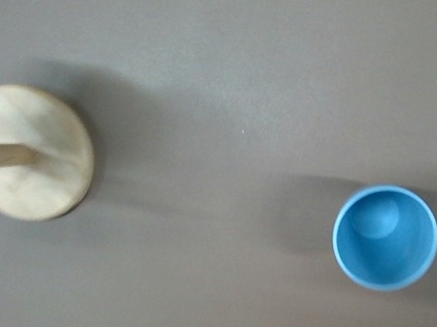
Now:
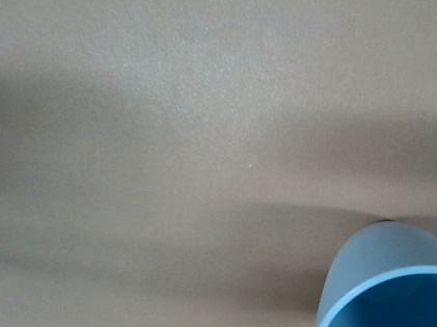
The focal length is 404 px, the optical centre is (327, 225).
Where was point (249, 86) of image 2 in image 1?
[299, 107]
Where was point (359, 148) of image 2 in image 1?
[360, 144]
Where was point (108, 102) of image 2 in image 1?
[218, 113]
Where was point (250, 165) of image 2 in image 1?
[297, 152]
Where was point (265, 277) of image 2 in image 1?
[301, 220]
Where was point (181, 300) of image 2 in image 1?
[248, 234]
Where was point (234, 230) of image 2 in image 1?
[284, 191]
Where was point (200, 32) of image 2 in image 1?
[274, 77]
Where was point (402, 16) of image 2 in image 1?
[385, 72]
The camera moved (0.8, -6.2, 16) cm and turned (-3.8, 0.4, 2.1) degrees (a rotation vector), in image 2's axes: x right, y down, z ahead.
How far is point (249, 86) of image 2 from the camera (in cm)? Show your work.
Same point in image 1: (299, 107)
Lens distortion: small
Corrected for the turn = (299, 107) rotated by (3.8, -0.4, -2.1) degrees = (291, 78)
Disparity in x = 291 − 249 = 42 px
Pixels from centre = 291 − 327 = -36 px
Depth = (focal length × move right − pixels from centre × move ahead) / disparity = (404 × 0.8 − (-36) × 16) / 42 = (323.2 − (-576)) / 42 = 899.2 / 42 = 21.4 cm
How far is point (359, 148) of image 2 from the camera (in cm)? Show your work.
Same point in image 1: (360, 144)
Lens distortion: small
Corrected for the turn = (360, 144) rotated by (3.8, -0.4, -2.1) degrees = (354, 115)
Disparity in y = 115 − 148 = -33 px
Pixels from centre = 115 − 225 = -110 px
Depth = (focal length × move down − pixels from centre × move ahead) / disparity = (404 × (-6.2) − (-110) × 16) / (-33) = (-2504.8 − (-1760)) / (-33) = -744.8 / (-33) = 22.6 cm
